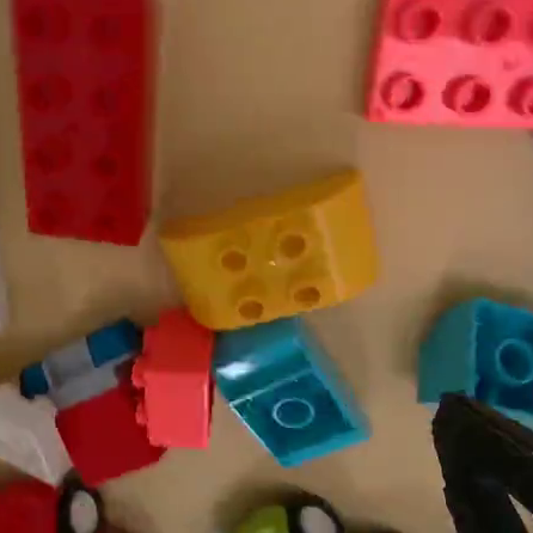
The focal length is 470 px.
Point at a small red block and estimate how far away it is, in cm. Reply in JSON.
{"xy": [176, 391], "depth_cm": 14.4}
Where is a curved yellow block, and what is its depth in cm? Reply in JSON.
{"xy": [281, 252], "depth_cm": 13.3}
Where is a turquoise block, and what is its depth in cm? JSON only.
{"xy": [275, 347], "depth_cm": 14.6}
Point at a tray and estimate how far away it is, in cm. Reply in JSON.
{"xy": [257, 56], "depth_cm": 12.9}
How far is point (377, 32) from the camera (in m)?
0.12
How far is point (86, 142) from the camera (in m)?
0.12
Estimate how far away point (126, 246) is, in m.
0.16
